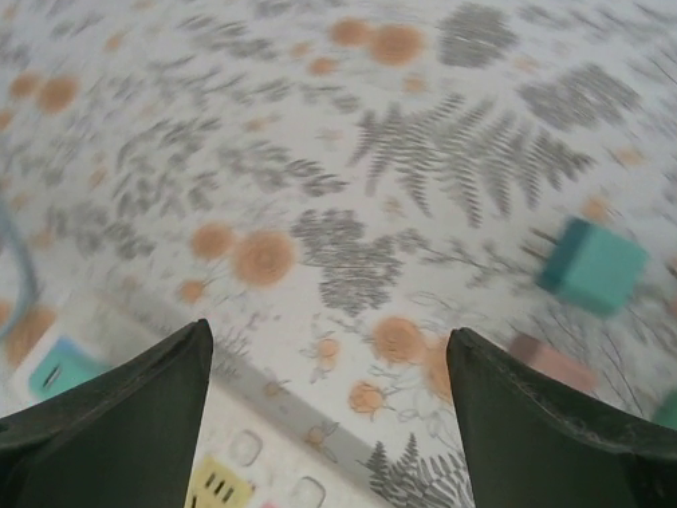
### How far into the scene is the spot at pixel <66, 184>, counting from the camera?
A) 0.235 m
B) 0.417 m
B

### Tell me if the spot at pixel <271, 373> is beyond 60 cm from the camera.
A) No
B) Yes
A

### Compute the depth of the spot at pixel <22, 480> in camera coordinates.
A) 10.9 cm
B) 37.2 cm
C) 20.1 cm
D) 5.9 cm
D

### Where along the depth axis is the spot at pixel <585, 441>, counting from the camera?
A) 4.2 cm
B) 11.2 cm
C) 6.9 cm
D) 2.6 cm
C

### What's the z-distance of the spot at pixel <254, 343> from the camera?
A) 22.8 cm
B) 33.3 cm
B

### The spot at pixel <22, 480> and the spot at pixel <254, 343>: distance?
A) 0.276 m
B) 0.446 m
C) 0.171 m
A

